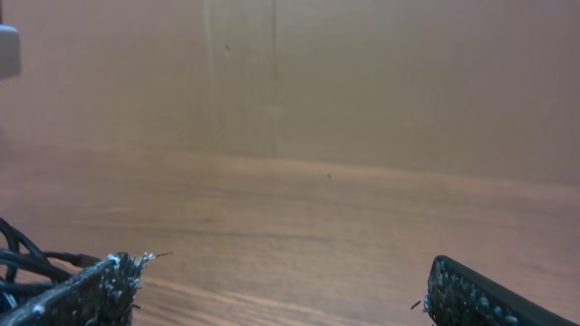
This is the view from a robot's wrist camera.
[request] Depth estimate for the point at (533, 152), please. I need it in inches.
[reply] It's 21.1 inches away.
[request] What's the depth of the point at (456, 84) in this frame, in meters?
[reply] The point at (456, 84) sits about 0.524 meters away.
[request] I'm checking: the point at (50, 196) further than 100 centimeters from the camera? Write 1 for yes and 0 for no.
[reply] 0
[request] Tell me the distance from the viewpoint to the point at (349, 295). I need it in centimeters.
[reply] I'd say 31.7 centimeters.
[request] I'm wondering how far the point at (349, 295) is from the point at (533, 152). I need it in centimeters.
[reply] That's roughly 47.3 centimeters.
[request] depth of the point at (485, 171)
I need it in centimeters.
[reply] I'd say 56.9 centimeters.
